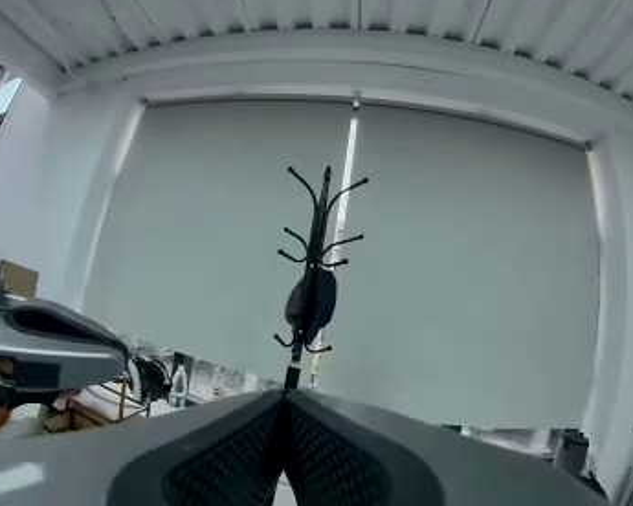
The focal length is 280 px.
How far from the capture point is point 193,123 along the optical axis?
73.47 inches

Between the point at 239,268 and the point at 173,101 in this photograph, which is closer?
the point at 239,268

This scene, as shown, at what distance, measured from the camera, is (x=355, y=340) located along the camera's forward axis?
4.765ft

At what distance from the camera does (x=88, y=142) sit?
1.72 meters

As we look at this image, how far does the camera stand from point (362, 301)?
149.3 cm

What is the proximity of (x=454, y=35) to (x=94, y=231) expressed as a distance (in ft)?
9.36

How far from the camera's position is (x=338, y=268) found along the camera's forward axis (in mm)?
1544

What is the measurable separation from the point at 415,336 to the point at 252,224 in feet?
3.71

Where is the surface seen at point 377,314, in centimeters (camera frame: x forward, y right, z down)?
(147.1, 33.0, 33.0)

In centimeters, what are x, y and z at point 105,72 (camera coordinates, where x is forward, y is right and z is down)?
(177.4, -179.3, -160.7)

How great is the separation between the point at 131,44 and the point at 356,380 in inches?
117.73

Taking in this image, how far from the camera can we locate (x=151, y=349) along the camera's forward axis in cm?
157.0

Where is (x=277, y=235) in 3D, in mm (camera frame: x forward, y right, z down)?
(1607, -225, -103)

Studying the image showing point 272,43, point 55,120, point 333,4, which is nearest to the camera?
point 333,4

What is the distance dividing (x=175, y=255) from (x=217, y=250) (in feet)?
1.01

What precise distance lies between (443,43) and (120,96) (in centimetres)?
243.0

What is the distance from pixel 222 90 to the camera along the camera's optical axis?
181.2cm

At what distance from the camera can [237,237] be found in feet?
5.35

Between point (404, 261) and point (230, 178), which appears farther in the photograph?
point (230, 178)

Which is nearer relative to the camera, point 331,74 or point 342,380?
point 342,380

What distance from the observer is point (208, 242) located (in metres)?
1.64

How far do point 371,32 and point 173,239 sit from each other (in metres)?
1.88

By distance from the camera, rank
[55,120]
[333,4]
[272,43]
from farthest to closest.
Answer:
[55,120], [272,43], [333,4]
